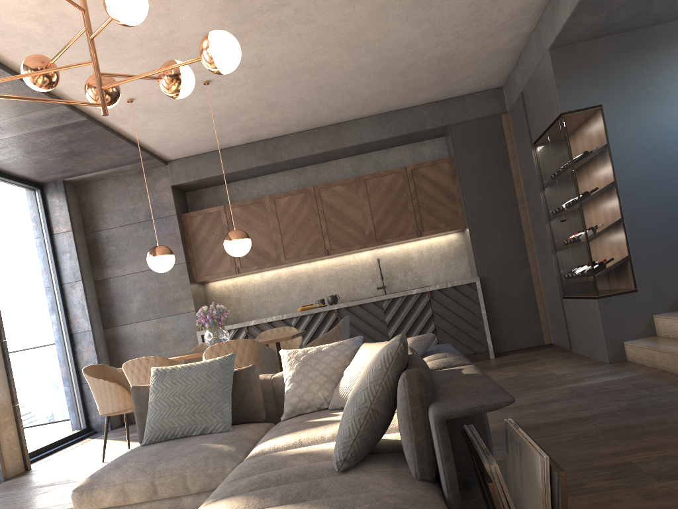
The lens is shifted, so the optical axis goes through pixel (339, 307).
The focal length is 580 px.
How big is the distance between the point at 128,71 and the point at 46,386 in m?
3.53

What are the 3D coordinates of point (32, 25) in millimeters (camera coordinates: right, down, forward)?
(-1953, -1801, 3729)

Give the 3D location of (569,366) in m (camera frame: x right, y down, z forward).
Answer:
(2.09, 0.52, 5.29)

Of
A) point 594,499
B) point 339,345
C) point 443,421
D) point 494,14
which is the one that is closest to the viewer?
point 443,421

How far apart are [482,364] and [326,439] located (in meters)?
4.09

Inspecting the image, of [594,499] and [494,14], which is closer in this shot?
[594,499]

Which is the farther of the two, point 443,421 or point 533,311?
point 533,311

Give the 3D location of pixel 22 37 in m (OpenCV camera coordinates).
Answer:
(-2.08, -1.78, 3.84)

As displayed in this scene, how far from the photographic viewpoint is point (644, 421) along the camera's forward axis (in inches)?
125

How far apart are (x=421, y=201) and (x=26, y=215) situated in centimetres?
452

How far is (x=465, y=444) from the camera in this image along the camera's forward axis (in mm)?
2563

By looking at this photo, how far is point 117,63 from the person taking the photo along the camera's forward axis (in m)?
4.44

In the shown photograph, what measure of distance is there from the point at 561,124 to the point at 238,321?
4.44m

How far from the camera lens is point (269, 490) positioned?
189cm

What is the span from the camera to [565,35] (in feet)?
15.7

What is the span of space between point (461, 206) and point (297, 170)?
212cm

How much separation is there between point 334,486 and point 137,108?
464cm

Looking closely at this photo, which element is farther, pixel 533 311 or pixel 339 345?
pixel 533 311

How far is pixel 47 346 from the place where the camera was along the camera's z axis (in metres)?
6.48

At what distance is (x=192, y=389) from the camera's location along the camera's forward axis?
10.7 ft

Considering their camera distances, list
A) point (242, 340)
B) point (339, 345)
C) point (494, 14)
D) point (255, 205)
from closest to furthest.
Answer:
point (339, 345)
point (242, 340)
point (494, 14)
point (255, 205)

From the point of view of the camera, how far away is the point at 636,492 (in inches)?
89.5

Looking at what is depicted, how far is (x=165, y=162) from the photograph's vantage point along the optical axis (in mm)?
7087
